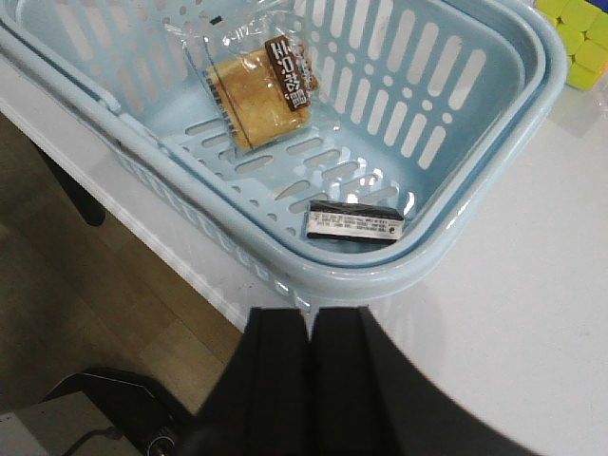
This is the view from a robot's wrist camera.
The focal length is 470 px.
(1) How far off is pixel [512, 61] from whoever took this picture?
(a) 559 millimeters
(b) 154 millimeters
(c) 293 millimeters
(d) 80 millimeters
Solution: c
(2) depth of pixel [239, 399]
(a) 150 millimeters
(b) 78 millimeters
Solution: b
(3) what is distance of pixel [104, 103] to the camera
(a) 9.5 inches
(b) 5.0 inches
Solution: a
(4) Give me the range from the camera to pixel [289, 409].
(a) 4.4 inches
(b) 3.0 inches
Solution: b
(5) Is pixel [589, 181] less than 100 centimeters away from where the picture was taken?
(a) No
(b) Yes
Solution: b
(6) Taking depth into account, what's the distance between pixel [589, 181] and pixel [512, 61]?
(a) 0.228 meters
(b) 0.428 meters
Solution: a
